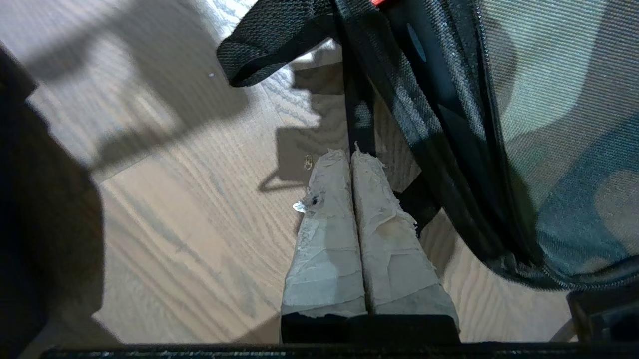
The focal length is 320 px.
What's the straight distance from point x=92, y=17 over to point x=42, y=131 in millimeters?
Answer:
131
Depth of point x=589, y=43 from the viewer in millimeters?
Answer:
123
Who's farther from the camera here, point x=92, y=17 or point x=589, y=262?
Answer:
point x=92, y=17
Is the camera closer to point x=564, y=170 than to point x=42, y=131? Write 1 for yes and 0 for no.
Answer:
1
